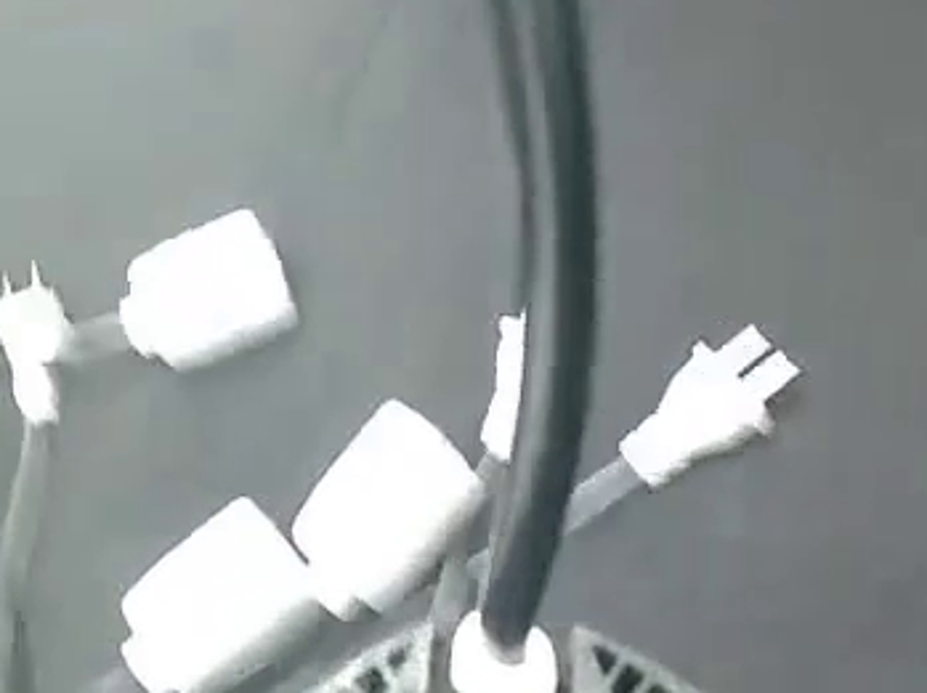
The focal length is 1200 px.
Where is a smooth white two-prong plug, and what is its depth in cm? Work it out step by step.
Position in the image: (27, 319)
Edge pixels: (5, 354), (71, 333)
Size in the image = √((71 − 5)² + (354 − 333)²) = 69 px
Physical size ≈ 2.4 cm
Depth = focal length × physical size / size in the image = 1200 × 2.4 / 69 = 41.7 cm
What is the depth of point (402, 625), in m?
0.336
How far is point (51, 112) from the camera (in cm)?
50.1
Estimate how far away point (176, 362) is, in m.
0.409
